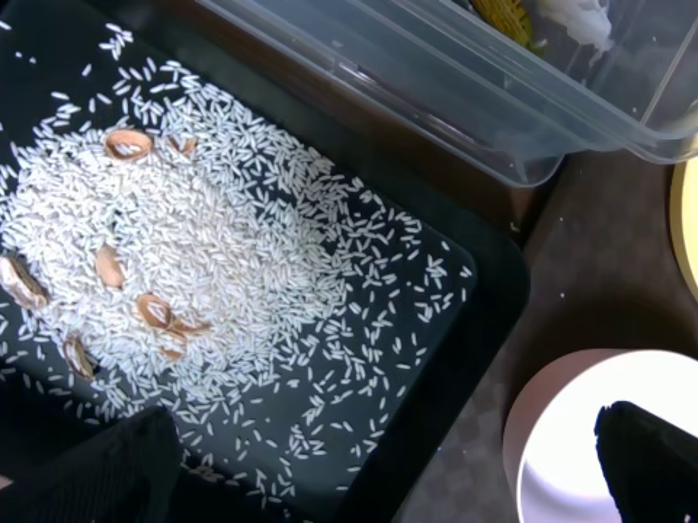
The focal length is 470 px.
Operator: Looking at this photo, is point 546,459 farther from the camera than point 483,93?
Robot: Yes
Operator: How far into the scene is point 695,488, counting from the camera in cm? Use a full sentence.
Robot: Along the camera's viewing axis, point 695,488 is 6 cm out.
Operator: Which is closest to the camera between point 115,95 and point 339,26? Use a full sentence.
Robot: In the comparison between point 115,95 and point 339,26, the closer to the camera is point 339,26.
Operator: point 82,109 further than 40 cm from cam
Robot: No
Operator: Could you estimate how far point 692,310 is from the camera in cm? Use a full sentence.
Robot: Measured from the camera, point 692,310 is 25 cm away.
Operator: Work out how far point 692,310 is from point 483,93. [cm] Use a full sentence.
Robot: Point 483,93 lies at a distance from point 692,310 of about 19 cm.
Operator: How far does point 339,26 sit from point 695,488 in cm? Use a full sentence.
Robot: Point 339,26 lies at a distance from point 695,488 of about 19 cm.
